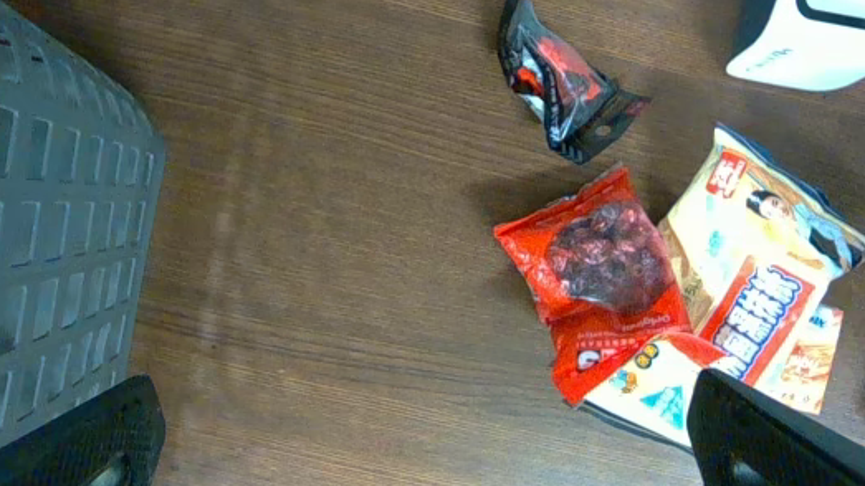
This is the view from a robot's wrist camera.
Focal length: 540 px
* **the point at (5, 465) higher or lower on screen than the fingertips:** lower
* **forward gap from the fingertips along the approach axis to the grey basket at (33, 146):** 5.4 inches
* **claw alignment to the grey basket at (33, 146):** left 6.4 inches; up 0.0 inches
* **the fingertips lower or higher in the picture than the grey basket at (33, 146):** lower
